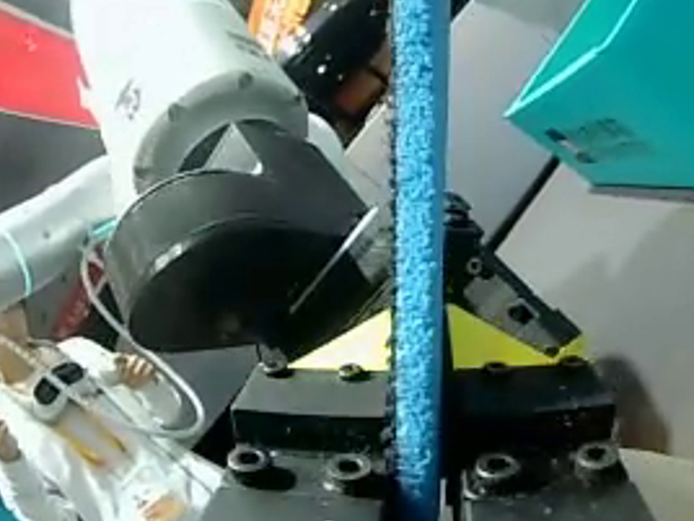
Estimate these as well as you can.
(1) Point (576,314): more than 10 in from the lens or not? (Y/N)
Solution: Y
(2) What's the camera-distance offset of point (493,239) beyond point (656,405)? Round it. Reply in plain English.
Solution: Point (493,239) sits deeper in the scene than point (656,405), by 93 in.
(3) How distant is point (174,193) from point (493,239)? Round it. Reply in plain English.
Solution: Going straight from point (493,239) to point (174,193) covers 101 in.
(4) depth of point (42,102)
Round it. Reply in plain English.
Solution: Along the camera's viewing axis, point (42,102) is 221 in out.
